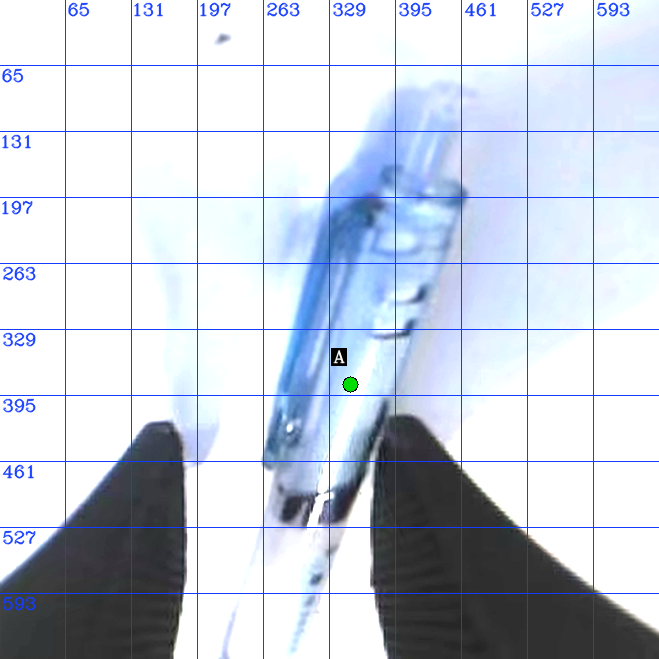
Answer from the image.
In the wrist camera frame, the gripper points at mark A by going up.
